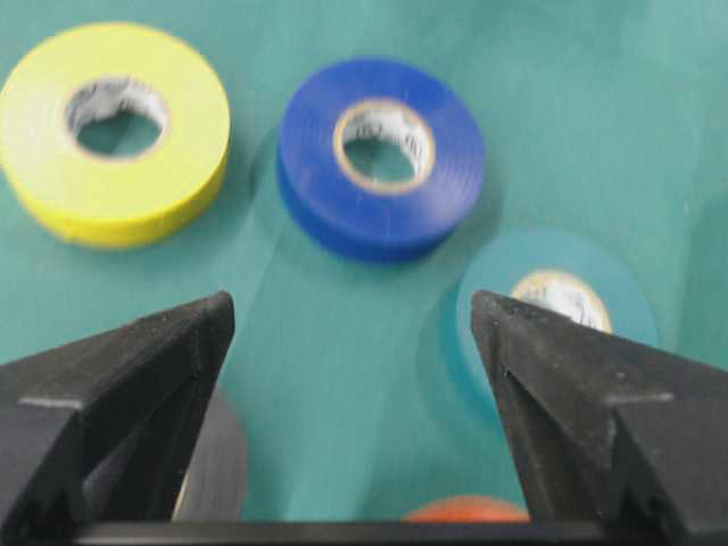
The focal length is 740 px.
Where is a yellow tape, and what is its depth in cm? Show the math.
Pixel: (92, 71)
Opposite edges: (114, 23), (114, 246)
Span in the image = 246 - 23 = 223 px
Actual span: about 8.1 cm
Depth = focal length * actual span / span in the image = 740 * 8.1 / 223 = 26.9 cm
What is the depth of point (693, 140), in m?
0.32
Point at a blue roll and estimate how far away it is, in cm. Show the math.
Pixel: (367, 218)
Opposite edges: (279, 159), (484, 159)
Span in the image = 484 - 279 = 205 px
Actual span: about 7.5 cm
Depth = focal length * actual span / span in the image = 740 * 7.5 / 205 = 27.1 cm
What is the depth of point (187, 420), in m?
0.13
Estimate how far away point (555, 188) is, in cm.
29.3
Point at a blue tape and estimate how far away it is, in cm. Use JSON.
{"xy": [512, 256], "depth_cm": 25.7}
